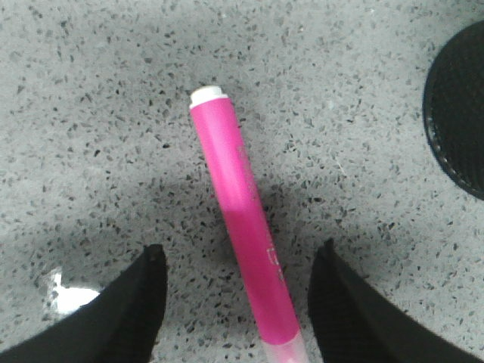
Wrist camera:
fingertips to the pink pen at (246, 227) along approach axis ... 0.021 metres.
